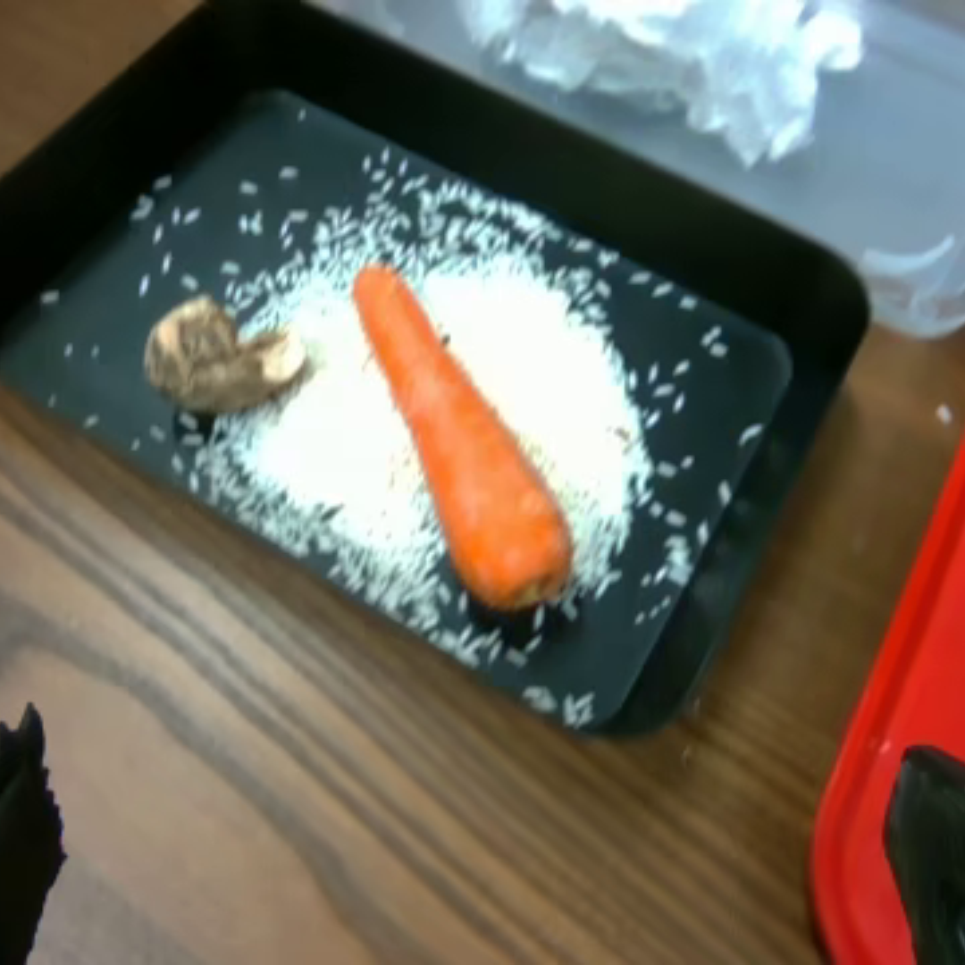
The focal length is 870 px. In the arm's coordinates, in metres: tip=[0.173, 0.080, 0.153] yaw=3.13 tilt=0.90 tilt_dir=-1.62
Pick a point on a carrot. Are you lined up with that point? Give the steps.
Carrot: at (505, 524)
Spot straight below the gripper: (436, 858)
Offset right in the image ≈ 0.017 m
Offset up in the image ≈ 0.088 m
Image right, in the arm's axes = (cos(yaw), sin(yaw)) = (cos(3.13), sin(3.13)) = (-1.000, 0.012)
Image up, in the arm's axes = (-sin(yaw), cos(yaw)) = (-0.012, -1.000)
Move = offset right · image right + offset up · image up = 0.017 · (-1.000, 0.012) + 0.088 · (-0.012, -1.000) = (-0.018, -0.088) m
Goal = tip + move = (0.173, 0.080) + (-0.018, -0.088) = (0.155, -0.008) m
Length of the move = √((-0.018)² + (-0.088)²) = 0.090 m
Lined up (within 0.02 m)? 0.090 ≥ 0.02, so no
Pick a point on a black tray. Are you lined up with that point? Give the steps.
Black tray: at (266, 92)
Spot straight below the gripper: (436, 858)
Offset right in the image ≈ -0.080 m
Offset up in the image ≈ 0.294 m
Image right, in the arm's axes = (cos(yaw), sin(yaw)) = (cos(3.13), sin(3.13)) = (-1.000, 0.012)
Image up, in the arm's axes = (-sin(yaw), cos(yaw)) = (-0.012, -1.000)
Move = offset right · image right + offset up · image up = -0.080 · (-1.000, 0.012) + 0.294 · (-0.012, -1.000) = (0.076, -0.295) m
Goal = tip + move = (0.173, 0.080) + (0.076, -0.295) = (0.249, -0.215) m
Length of the move = √(0.076² + (-0.295)²) = 0.305 m
Lined up (within 0.02 m)? 0.305 ≥ 0.02, so no
